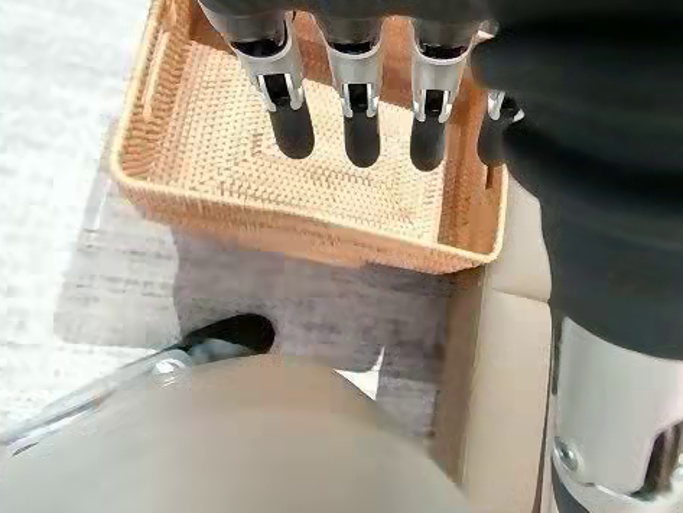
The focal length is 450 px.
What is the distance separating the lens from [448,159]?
55.4 cm

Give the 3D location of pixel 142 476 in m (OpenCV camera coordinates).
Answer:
(-0.061, 0.068, 0.147)

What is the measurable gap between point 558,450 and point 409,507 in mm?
89

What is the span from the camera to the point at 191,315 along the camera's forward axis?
0.589 meters

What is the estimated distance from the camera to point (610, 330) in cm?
5.9

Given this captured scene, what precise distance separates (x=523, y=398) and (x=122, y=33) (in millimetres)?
682

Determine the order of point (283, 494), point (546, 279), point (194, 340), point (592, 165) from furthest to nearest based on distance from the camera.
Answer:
point (194, 340) → point (546, 279) → point (283, 494) → point (592, 165)

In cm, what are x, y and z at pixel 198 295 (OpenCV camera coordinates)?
(-18.1, 5.0, 59.6)

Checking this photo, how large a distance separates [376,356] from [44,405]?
390mm

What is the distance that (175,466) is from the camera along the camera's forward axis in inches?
5.91

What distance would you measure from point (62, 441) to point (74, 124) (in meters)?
0.548

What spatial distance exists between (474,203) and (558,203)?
1.493ft

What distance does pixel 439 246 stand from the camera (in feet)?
1.446

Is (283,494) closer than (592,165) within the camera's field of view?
No

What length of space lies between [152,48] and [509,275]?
418 millimetres

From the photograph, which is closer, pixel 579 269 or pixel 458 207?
pixel 579 269

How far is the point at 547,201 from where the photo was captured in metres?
0.060

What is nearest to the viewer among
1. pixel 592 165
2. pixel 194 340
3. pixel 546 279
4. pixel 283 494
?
pixel 592 165

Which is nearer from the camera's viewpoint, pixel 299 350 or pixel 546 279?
pixel 546 279

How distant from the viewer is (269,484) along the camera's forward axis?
0.144 metres

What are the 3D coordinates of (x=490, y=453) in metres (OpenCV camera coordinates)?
(0.134, 0.177, 0.395)

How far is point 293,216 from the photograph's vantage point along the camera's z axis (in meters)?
0.438

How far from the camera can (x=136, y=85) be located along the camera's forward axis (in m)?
0.441
